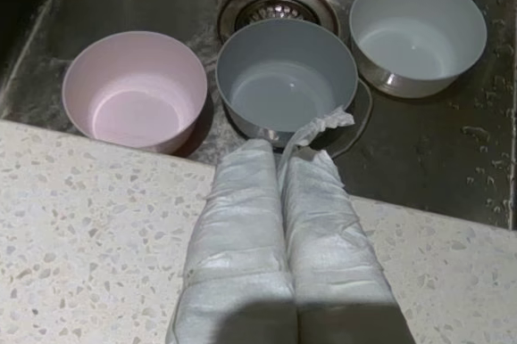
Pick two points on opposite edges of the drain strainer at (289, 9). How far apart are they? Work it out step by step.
Actual size ≈ 11.1 cm
Endpoints: (219, 13), (330, 7)
Size in the image = √((330 - 219)² + (13 - 7)²) = 111 px
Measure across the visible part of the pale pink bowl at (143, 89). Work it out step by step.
Actual size ≈ 12.2 cm
Endpoints: (66, 72), (203, 103)
Size in the image = √((203 - 66)² + (103 - 72)²) = 140 px
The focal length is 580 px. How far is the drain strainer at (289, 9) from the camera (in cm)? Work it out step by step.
Depth = focal length × actual size / size in the image = 580 × 11.1 / 111 = 58.0 cm
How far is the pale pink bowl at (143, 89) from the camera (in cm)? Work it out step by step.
Depth = focal length × actual size / size in the image = 580 × 12.2 / 140 = 50.5 cm
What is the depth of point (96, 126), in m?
0.517
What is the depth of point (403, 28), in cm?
54.5
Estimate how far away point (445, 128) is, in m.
0.514
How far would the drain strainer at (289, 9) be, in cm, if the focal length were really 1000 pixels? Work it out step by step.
Depth = focal length × actual size / size in the image = 1000 × 11.1 / 111 = 100.0 cm
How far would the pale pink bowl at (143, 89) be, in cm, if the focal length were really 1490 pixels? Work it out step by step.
Depth = focal length × actual size / size in the image = 1490 × 12.2 / 140 = 129.8 cm
